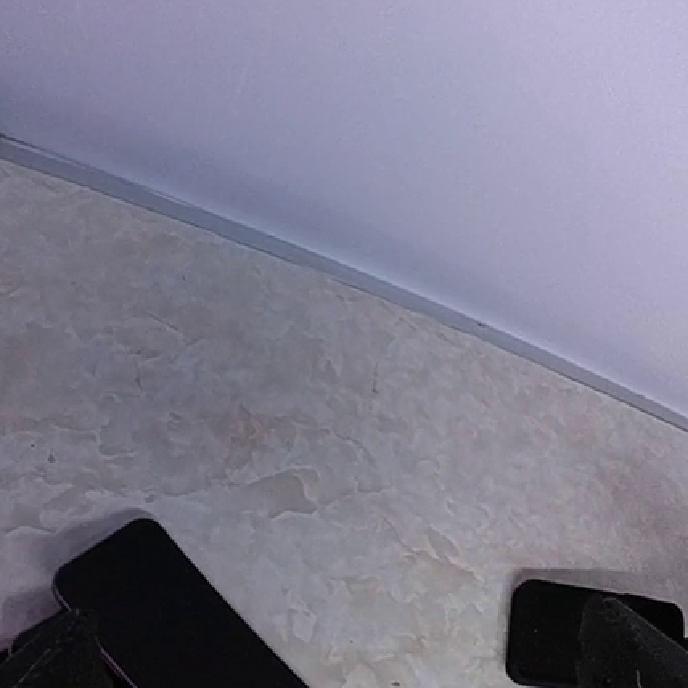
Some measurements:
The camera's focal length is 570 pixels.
**Question:** What is the remaining forward travel for the fingers to reach the phone at 177,642 in millimetres? Just the number.
**Answer:** 97

**Question:** Checking alignment with the phone at 177,642: does the arm go left or right?
**Answer:** left

**Question:** What vertical correction in the tool frame aligns the tool tip with the phone at 177,642 in millimetres? Just the number. Use signs: + is down.
**Answer:** 140

